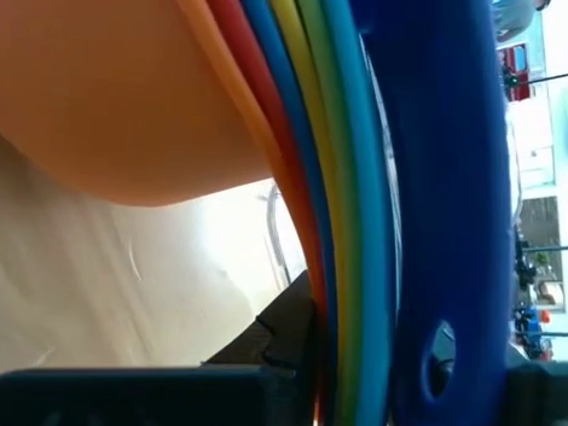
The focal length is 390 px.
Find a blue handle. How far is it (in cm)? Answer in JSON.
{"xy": [428, 36], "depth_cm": 4.8}
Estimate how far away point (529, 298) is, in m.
2.80
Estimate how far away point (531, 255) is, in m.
2.78
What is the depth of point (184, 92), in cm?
6.9
